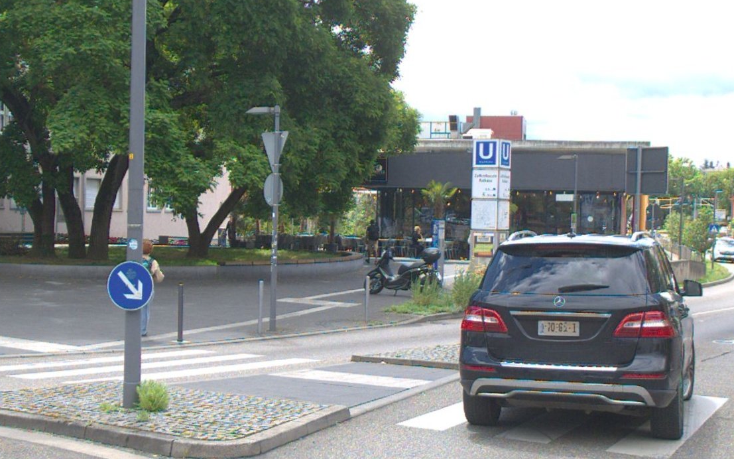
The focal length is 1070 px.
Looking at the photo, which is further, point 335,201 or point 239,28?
point 335,201

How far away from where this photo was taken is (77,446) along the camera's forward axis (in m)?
8.33

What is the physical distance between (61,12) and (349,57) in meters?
9.18

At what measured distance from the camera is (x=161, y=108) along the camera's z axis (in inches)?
1068

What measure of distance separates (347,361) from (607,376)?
739 centimetres

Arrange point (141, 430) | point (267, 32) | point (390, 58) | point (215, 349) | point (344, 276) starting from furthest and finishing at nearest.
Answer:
1. point (344, 276)
2. point (390, 58)
3. point (267, 32)
4. point (215, 349)
5. point (141, 430)

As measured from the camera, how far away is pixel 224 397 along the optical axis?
10.5 m

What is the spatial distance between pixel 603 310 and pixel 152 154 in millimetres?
18899

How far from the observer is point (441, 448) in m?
8.80

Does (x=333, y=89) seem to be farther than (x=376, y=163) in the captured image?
No

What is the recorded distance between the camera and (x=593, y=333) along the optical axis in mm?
8792

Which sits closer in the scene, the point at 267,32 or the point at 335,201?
the point at 267,32

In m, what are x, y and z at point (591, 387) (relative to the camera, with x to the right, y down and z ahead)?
(1.79, 1.21, 8.62)

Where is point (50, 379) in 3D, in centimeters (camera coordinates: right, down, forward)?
(-382, 172, 1271)

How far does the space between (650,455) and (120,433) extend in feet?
14.1

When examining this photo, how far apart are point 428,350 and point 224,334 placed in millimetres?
4553

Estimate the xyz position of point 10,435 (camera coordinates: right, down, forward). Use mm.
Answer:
(-2964, 1629, 8736)

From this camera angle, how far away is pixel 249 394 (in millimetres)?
11643

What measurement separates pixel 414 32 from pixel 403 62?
5.99 feet

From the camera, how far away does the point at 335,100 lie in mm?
32782

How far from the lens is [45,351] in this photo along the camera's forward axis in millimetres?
15803

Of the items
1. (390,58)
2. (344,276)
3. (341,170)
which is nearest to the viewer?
(341,170)

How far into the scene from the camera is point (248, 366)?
581 inches
